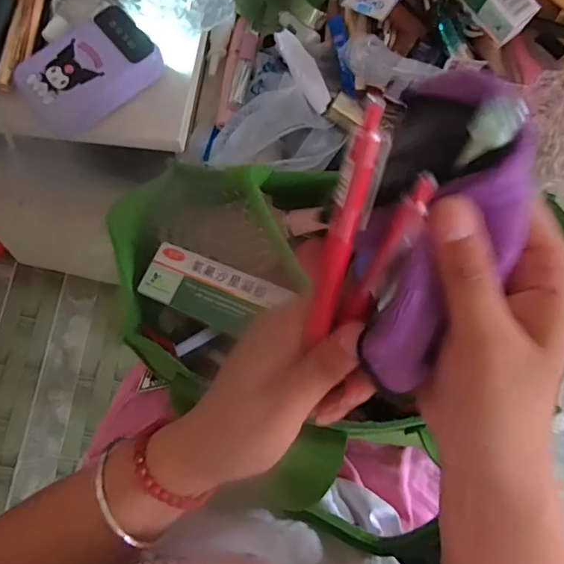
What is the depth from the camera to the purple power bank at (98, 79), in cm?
35.9
